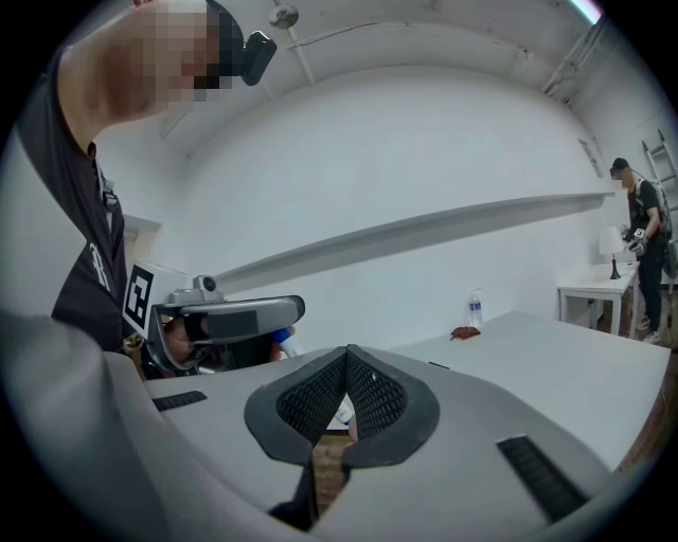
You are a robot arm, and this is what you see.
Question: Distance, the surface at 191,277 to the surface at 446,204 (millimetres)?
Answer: 1831

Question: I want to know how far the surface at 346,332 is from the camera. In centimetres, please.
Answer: 92.5

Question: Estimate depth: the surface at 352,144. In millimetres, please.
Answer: 809

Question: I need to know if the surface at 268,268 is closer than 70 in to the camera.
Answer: yes

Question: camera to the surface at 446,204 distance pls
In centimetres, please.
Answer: 69.9

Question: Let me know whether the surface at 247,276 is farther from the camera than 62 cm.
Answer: yes

